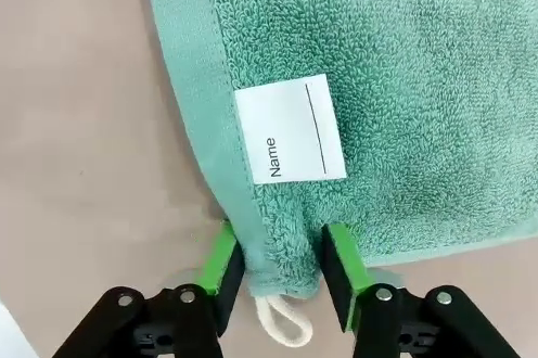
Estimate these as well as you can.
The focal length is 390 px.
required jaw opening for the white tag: 31 millimetres.
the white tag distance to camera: 127 millimetres.
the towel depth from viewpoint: 120 millimetres.
